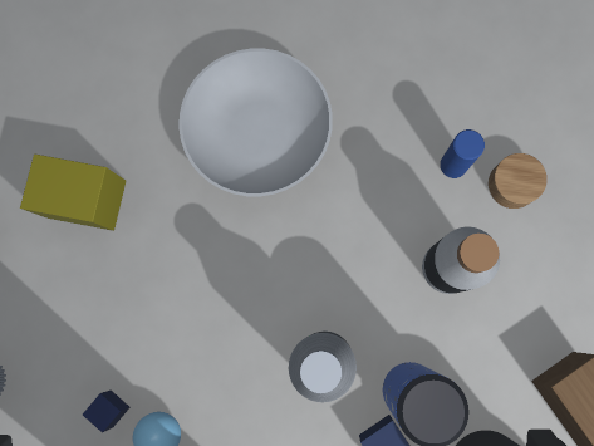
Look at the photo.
1. Distance between the block at (386,445) and the ball at (156,436) please
Tell me briefly.
Approximately 20.4 centimetres.
2. Distance between the bottle at (323,367) and the can at (426,405) please
Tell me briefly.
Approximately 8.0 centimetres.
3. Distance between the cylinder at (462,153) and the point at (162,107) please
Tell me briefly.
Approximately 30.7 centimetres.
